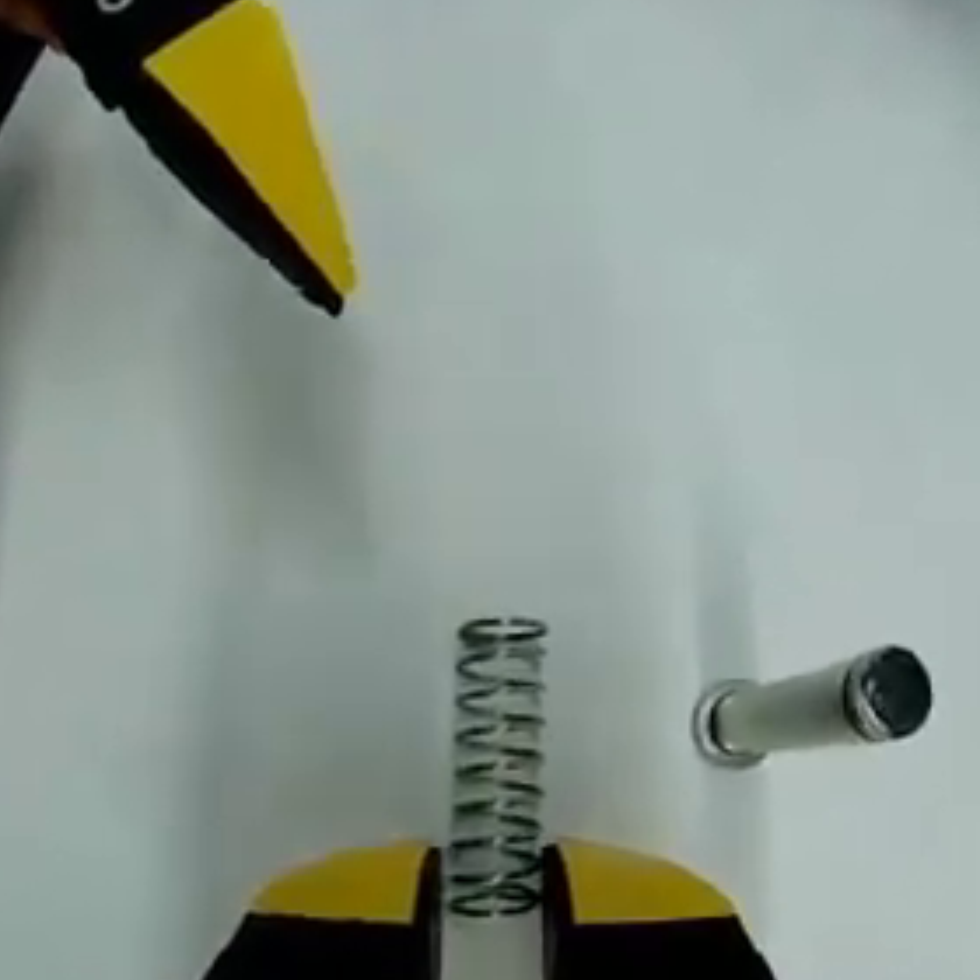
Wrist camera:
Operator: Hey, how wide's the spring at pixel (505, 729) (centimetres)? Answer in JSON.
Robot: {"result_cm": 1.5}
